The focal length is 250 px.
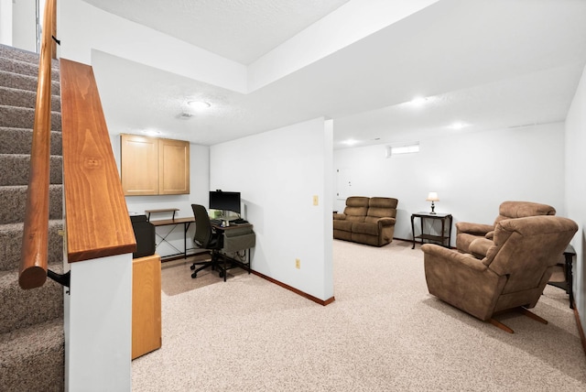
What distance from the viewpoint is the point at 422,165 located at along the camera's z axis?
224 inches

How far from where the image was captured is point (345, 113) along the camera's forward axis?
288cm

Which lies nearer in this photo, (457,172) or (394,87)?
(394,87)

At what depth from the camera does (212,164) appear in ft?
16.8

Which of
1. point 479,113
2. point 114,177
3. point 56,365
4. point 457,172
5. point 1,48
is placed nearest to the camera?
point 114,177

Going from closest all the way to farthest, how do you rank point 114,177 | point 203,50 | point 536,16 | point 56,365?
point 114,177 < point 56,365 < point 536,16 < point 203,50

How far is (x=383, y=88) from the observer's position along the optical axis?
2.18 meters

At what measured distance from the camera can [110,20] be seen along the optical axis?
63.1 inches

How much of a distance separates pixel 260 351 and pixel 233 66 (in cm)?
243

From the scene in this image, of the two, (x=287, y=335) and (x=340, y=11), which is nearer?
(x=340, y=11)

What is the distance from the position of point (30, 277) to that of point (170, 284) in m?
3.40

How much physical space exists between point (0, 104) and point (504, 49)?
11.0ft

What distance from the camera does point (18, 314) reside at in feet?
3.26

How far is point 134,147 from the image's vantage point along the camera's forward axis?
419 centimetres

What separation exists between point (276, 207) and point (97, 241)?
3003 mm

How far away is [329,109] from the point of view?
2.73 meters

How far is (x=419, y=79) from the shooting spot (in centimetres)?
199

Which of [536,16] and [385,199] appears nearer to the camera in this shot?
[536,16]

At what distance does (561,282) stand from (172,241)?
5.68 meters

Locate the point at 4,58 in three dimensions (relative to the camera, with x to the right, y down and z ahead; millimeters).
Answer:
(-2466, -1176, 2150)

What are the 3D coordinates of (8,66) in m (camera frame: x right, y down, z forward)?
(-2.37, -1.08, 2.10)

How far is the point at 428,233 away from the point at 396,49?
5.08 metres

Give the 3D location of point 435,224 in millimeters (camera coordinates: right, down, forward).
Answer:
(3132, 635, 5543)
